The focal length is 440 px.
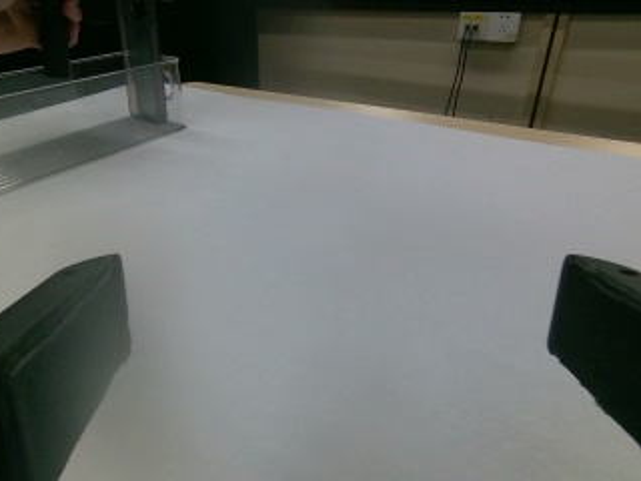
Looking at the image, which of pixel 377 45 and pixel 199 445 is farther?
pixel 377 45

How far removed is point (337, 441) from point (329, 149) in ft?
0.967

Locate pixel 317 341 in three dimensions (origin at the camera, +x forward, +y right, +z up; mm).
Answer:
(201, -2, -47)

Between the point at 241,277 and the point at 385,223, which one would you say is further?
the point at 385,223

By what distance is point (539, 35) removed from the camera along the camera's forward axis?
4.245 ft

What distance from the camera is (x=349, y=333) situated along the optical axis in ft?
0.671

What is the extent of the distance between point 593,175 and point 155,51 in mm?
415

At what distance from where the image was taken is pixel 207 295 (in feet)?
0.755

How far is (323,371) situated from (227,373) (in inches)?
1.63

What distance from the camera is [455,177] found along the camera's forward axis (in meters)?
0.348

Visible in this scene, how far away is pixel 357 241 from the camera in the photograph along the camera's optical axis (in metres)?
0.272

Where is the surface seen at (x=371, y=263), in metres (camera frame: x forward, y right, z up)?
(0.251, 0.029, -0.013)

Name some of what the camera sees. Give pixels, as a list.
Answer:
- case (141, 61)

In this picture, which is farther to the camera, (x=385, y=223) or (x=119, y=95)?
(x=119, y=95)

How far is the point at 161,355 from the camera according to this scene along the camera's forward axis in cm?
19.4

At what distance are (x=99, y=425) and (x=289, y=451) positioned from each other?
75 mm

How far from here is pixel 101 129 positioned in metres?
0.395

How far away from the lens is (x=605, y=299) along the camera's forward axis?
3.16 inches
